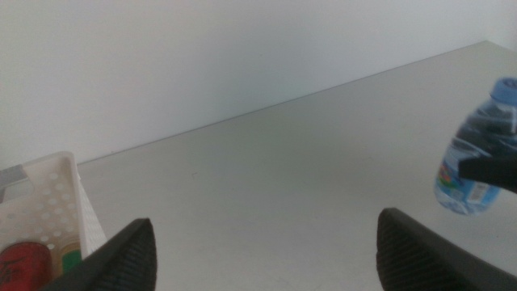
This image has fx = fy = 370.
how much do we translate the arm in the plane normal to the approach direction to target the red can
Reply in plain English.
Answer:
You'd go 26.8 centimetres to the left and 19.8 centimetres down.
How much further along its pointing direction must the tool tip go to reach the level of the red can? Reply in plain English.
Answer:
About 24.4 centimetres, forward only.
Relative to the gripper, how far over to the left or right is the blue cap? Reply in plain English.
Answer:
Around 22.8 centimetres to the right.
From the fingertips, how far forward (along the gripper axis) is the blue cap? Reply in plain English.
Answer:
24.0 centimetres forward.
